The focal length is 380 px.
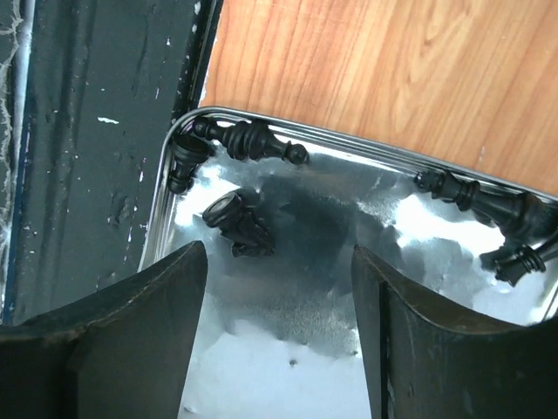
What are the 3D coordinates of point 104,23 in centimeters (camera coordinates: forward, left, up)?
(15.0, 7.0, 7.4)

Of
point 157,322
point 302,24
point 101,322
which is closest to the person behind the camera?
point 101,322

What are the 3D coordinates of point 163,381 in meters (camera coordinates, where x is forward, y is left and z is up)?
(0.100, 0.031, -0.045)

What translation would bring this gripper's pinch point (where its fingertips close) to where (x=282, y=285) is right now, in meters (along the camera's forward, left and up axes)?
(0.022, -0.003, -0.018)

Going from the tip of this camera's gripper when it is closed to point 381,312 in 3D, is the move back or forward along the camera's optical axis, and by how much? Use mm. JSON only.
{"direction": "back", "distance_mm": 55}

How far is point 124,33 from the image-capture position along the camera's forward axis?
0.494 feet

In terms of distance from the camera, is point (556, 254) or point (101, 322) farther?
point (556, 254)

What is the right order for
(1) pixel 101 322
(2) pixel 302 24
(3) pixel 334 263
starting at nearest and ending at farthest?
(1) pixel 101 322 < (2) pixel 302 24 < (3) pixel 334 263

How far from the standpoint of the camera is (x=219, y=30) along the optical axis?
147 mm

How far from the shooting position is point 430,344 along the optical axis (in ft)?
0.202

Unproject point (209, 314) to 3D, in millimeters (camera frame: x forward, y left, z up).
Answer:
(178, 33, -50)

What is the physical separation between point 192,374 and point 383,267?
0.124 meters

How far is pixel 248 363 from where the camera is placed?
183 mm

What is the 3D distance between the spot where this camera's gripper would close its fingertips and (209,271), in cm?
4.0

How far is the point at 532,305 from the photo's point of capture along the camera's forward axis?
0.534ft

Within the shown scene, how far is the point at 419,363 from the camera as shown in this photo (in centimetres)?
6.7

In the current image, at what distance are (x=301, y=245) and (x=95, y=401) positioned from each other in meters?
0.108

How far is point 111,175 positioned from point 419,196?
13.4 centimetres

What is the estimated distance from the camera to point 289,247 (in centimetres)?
16.6

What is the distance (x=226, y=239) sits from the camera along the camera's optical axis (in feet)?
0.552

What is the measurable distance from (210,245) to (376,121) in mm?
89

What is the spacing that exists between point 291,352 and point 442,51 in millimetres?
147

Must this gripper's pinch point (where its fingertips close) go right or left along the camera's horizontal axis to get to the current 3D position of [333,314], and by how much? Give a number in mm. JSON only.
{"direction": "right", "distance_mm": 26}

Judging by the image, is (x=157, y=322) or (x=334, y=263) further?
(x=334, y=263)

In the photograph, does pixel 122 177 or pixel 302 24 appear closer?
pixel 302 24

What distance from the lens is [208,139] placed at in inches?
5.95

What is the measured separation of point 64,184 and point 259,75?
0.327 feet
